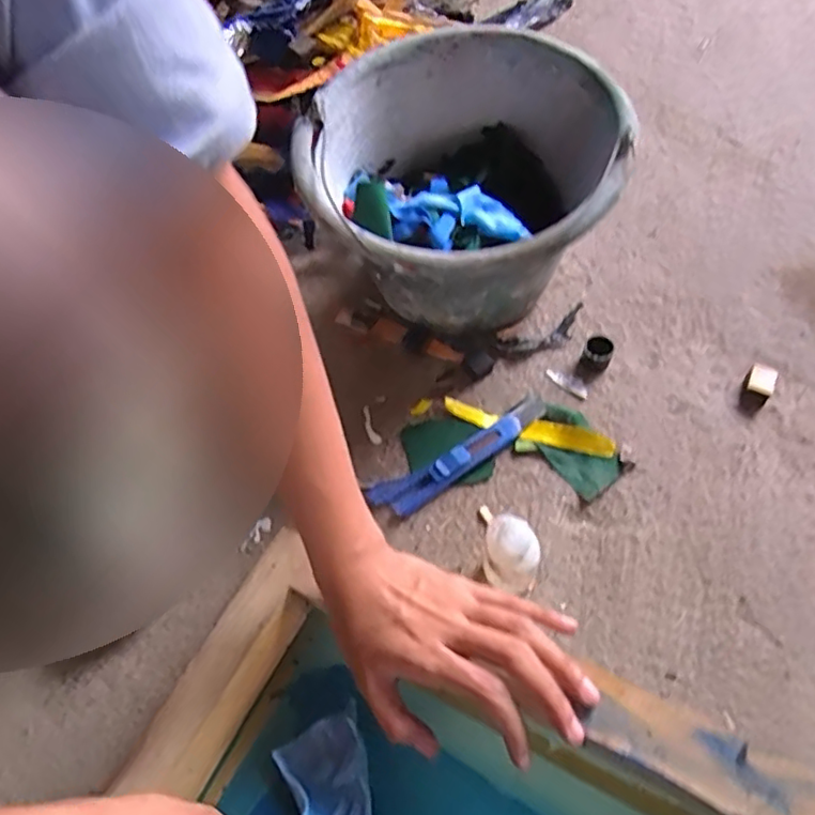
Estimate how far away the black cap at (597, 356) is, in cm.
53.6
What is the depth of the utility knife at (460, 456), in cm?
50.7
